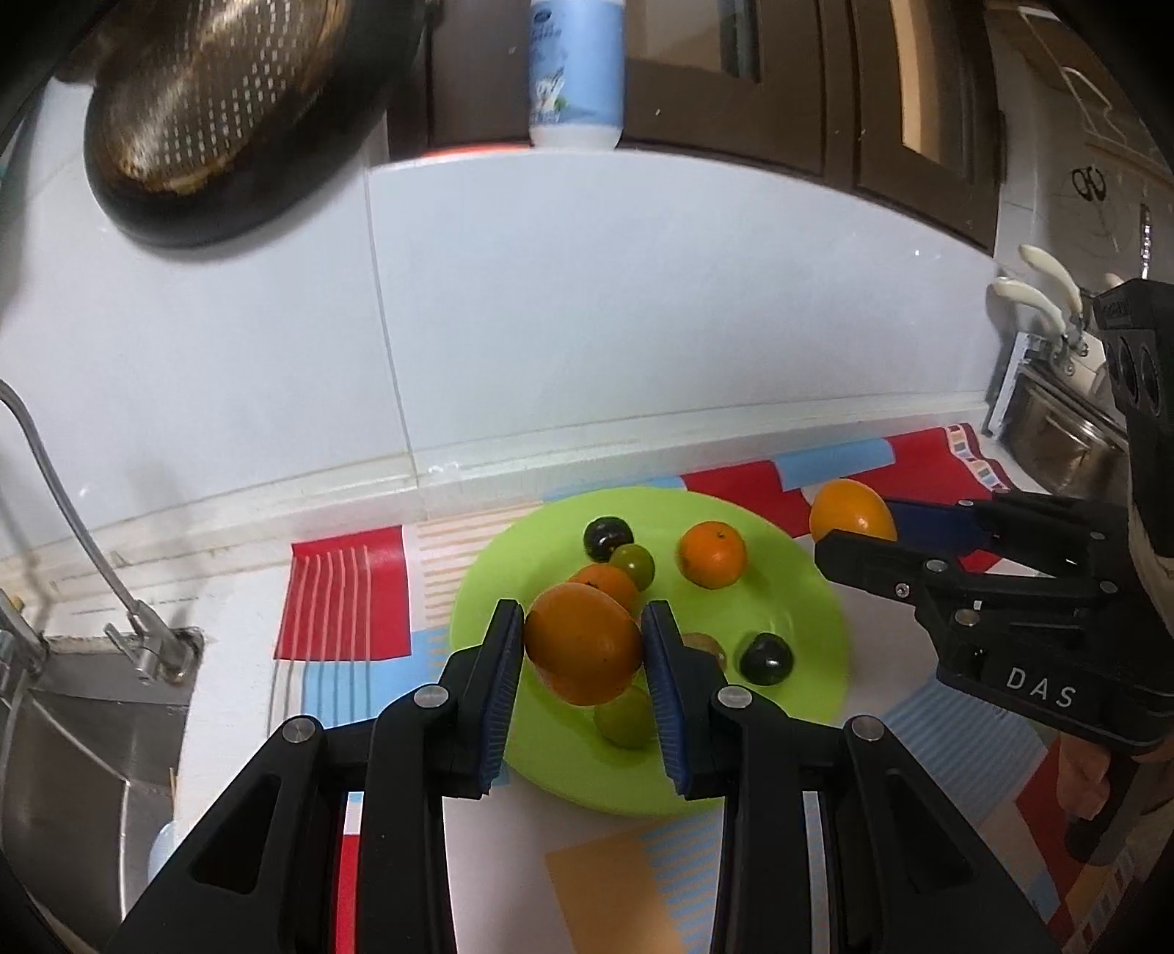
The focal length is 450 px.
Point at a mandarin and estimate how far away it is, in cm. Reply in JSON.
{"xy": [712, 554], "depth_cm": 24.8}
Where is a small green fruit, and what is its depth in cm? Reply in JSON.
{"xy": [624, 715], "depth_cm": 17.7}
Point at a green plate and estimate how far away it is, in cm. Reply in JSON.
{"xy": [808, 624], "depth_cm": 22.4}
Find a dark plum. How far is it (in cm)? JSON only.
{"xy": [766, 657], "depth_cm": 19.7}
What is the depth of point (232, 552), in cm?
26.7
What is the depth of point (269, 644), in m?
0.227
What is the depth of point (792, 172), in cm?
28.3
